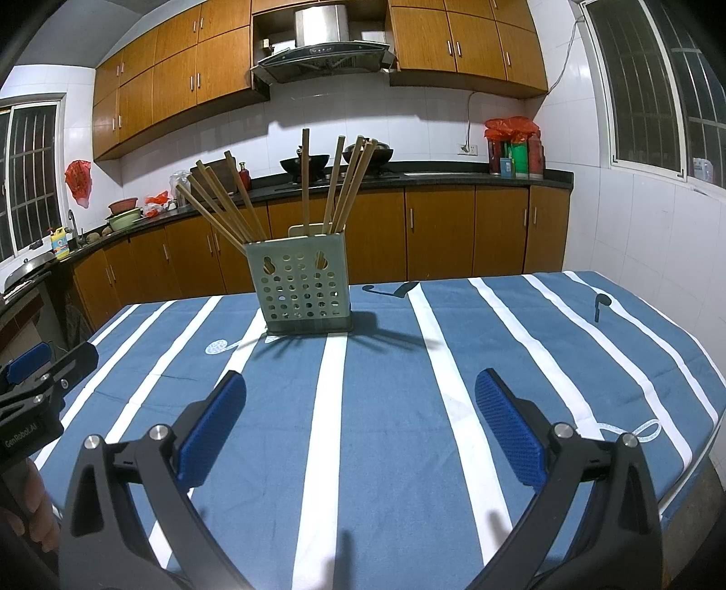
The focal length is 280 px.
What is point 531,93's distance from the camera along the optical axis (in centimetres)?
138.2

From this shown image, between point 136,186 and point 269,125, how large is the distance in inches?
56.75

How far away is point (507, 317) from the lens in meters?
0.400

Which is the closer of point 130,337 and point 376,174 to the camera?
point 130,337

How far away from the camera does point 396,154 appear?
73.42 inches

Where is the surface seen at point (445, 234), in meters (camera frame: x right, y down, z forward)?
(0.496, -0.357, 1.555)

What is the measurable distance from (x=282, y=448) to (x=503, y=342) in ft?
1.002

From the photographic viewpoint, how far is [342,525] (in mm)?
157

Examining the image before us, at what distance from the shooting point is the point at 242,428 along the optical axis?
0.247 metres

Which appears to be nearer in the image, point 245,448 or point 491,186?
point 245,448

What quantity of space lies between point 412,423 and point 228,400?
0.667 feet

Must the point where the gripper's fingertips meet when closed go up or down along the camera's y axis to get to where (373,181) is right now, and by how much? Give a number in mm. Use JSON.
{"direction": "up", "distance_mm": 662}

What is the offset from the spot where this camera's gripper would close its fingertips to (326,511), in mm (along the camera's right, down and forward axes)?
(-28, 132, 39)

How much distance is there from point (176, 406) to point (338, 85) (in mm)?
2167

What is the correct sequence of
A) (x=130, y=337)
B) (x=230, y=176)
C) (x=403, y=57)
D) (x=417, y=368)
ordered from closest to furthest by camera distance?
(x=417, y=368)
(x=130, y=337)
(x=403, y=57)
(x=230, y=176)

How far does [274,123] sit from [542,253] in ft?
7.045

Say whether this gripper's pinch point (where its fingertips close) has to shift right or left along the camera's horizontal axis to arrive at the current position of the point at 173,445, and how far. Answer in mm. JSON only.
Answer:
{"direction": "left", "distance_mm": 55}

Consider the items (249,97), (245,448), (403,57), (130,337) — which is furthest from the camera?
(249,97)

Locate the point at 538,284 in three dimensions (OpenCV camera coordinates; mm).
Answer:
(367, -23, 494)

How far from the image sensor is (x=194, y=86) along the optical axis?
4.042ft

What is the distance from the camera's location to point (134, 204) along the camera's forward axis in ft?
5.754

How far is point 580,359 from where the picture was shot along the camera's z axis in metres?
0.282

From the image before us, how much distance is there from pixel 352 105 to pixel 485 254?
1.418 m

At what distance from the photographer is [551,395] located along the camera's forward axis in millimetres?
243

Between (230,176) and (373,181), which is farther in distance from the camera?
(230,176)

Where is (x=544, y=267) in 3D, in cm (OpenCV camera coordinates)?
(128.9, -19.7, 165.1)

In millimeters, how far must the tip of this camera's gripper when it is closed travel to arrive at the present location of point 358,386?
182
